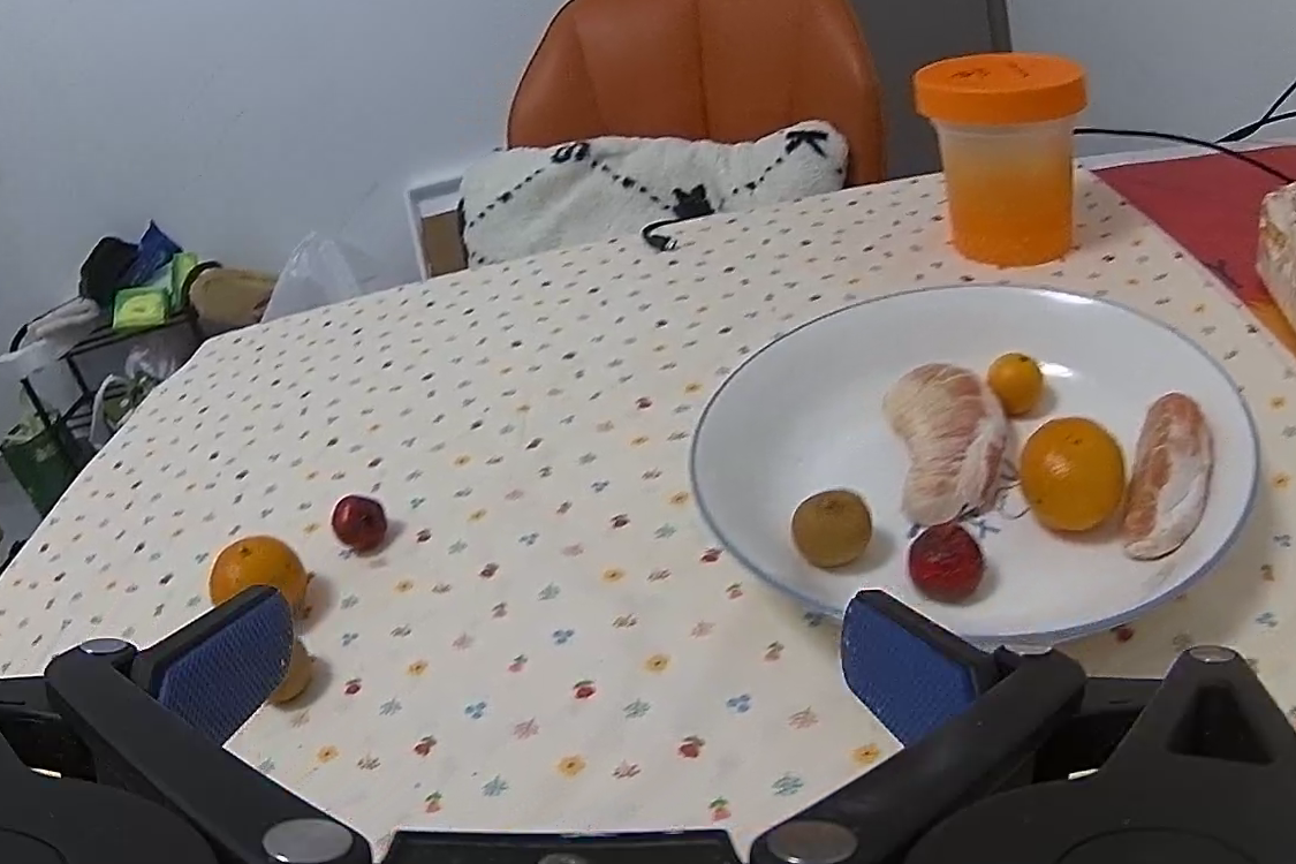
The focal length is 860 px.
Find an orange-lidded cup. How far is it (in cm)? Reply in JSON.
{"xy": [1008, 113], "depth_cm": 38.6}
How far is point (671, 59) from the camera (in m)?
1.000
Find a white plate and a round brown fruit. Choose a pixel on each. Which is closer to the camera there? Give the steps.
White plate: at (797, 424), depth: about 33.7 cm
Round brown fruit: at (828, 529), depth: about 26.8 cm
Depths: 26.8 < 33.7
Closer: round brown fruit
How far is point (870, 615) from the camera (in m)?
0.114
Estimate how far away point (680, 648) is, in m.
0.275
